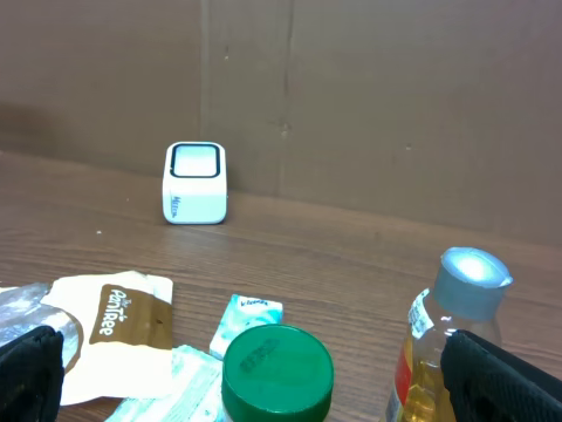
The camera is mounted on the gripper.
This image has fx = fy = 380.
1. What is the two-direction offset between the gripper axis and the jar seen at (278, 376)? In cm, please. Roughly is fine. Number only. Count left and down as positive.
(-1, +10)
2. how far forward must the claw go to be level with the jar seen at (278, 376)
In cm, please. Roughly is fine. Number only.
8
3. left or right to line up w/ the tissue packet seen at (251, 312)?
left
4. What's the forward offset of the tissue packet seen at (251, 312) from the fingertips along the tool axis? In cm, please. Roughly is fine. Number only.
20
